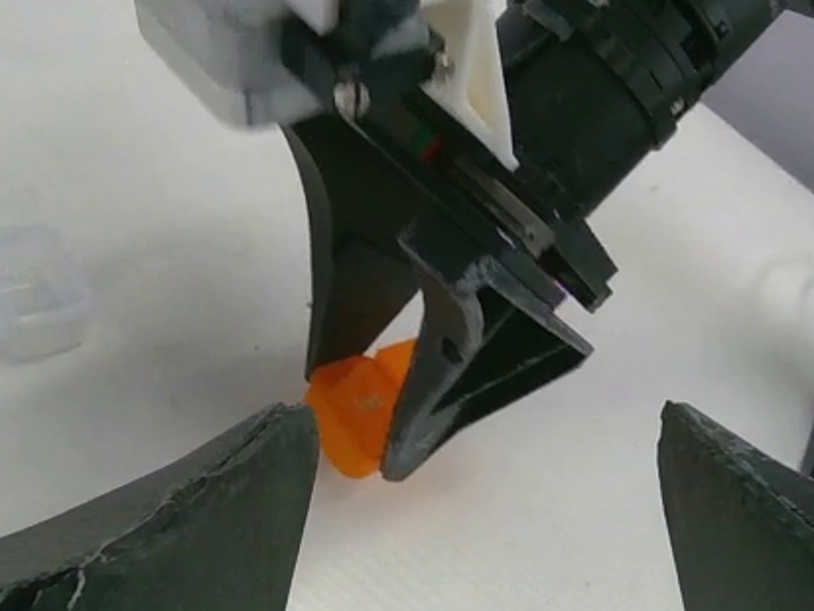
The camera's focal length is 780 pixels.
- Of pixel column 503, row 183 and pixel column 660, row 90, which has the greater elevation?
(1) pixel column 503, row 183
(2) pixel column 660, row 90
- 2
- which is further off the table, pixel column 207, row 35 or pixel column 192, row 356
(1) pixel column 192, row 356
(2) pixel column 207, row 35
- 2
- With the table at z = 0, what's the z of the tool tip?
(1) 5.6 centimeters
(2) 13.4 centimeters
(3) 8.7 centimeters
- 2
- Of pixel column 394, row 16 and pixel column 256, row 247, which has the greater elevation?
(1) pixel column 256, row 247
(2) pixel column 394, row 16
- 2
